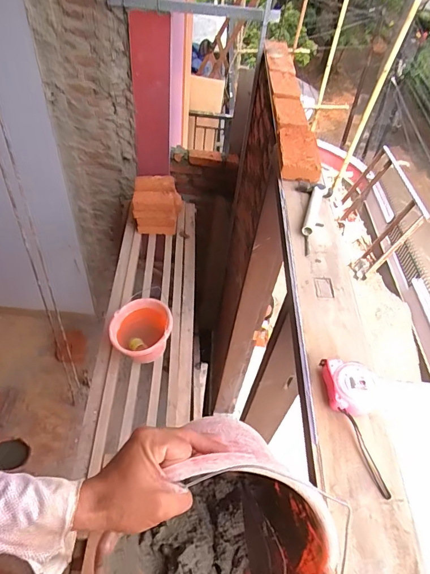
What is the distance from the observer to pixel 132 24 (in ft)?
5.932

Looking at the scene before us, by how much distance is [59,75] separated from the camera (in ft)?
6.725

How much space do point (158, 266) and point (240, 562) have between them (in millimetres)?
2217

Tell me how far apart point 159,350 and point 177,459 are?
1.236 meters

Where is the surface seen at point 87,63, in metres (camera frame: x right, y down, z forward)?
(-0.652, -1.148, 2.018)

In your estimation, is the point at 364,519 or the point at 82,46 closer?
the point at 364,519

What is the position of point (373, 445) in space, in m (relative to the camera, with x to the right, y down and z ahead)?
(0.250, 0.251, 0.621)

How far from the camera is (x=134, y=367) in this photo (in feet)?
5.193

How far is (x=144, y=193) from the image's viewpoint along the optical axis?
205.9 cm

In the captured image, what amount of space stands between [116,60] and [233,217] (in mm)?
1091

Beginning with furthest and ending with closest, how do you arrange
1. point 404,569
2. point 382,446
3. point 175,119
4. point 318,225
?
point 175,119, point 318,225, point 382,446, point 404,569

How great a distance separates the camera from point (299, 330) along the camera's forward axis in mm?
754

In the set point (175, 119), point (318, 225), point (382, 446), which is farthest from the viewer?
point (175, 119)

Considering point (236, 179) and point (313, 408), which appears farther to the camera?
point (236, 179)

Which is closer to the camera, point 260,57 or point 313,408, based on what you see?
point 313,408

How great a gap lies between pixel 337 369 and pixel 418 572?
0.923 ft

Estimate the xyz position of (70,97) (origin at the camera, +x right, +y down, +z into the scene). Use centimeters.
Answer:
(-78.6, -103.2, 213.9)

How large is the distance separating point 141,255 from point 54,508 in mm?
1995

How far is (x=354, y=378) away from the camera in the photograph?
2.116 feet

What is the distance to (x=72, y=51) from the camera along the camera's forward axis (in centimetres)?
193.0

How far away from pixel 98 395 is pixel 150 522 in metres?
1.321

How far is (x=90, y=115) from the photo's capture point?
7.250 ft

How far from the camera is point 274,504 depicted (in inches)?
19.78
